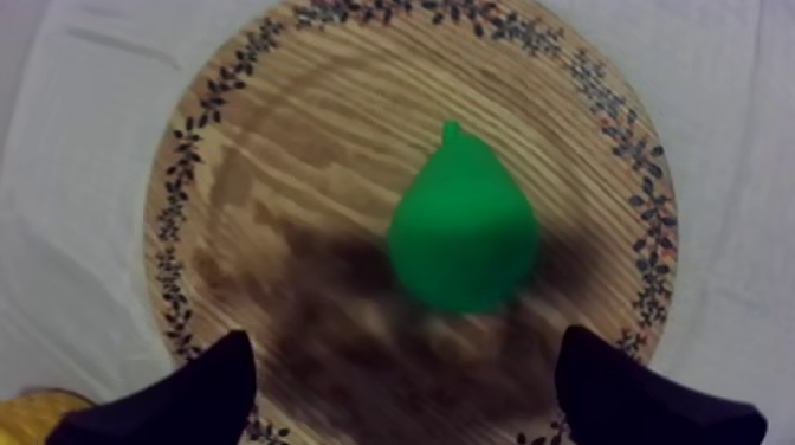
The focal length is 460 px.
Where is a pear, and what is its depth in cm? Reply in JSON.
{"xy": [461, 236], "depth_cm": 18.9}
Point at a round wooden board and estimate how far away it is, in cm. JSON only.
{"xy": [302, 137], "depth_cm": 25.4}
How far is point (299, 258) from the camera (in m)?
0.259
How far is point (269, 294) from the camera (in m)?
0.263
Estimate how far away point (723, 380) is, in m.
0.216
